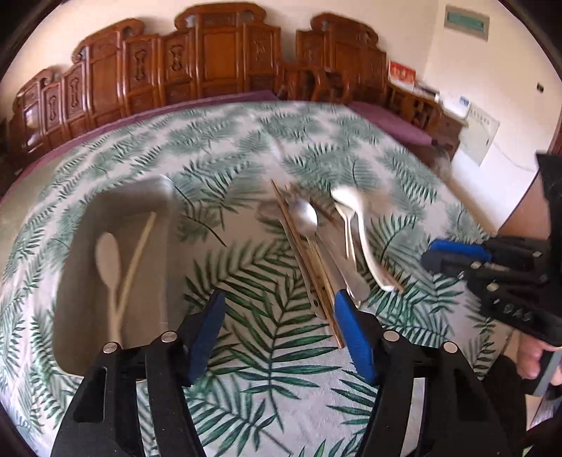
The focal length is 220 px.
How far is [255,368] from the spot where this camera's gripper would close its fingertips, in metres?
0.074

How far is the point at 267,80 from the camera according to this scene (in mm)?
1005

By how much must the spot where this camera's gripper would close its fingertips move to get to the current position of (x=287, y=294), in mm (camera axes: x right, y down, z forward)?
(7, 16, 66)

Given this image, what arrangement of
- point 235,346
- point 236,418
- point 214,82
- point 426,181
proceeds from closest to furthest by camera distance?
point 236,418, point 235,346, point 426,181, point 214,82

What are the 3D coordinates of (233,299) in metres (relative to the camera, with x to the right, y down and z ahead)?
(-0.043, 0.055, 0.188)

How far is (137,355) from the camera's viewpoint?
6.3 cm

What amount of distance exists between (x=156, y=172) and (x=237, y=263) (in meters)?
0.233

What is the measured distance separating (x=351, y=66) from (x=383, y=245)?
4.727ft

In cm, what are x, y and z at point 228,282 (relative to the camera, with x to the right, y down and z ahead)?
(-4.9, 4.1, 19.8)

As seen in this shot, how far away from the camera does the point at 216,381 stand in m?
0.139

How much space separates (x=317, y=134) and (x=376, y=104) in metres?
1.260

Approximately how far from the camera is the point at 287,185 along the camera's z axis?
30.0 centimetres

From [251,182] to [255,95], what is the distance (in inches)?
38.87

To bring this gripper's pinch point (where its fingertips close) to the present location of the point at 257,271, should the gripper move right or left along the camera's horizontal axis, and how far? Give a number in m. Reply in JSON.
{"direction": "left", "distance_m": 0.022}

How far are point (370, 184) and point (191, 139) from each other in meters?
0.356

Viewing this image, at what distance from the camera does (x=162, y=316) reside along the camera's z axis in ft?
0.545

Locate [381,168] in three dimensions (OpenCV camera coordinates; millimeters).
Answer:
(195, -136, 369)

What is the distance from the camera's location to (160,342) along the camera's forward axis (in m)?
0.068

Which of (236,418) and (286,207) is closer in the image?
(236,418)

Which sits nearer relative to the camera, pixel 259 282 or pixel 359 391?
pixel 359 391

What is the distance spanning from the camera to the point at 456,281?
216mm

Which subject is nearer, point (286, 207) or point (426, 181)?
point (286, 207)

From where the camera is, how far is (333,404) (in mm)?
133

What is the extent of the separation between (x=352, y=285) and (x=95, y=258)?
0.922ft

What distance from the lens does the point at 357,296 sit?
0.191 m

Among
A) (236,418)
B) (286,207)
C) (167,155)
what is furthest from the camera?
(167,155)

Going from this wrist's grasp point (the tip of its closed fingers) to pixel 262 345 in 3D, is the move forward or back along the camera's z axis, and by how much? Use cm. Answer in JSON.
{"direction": "forward", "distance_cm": 3.3}
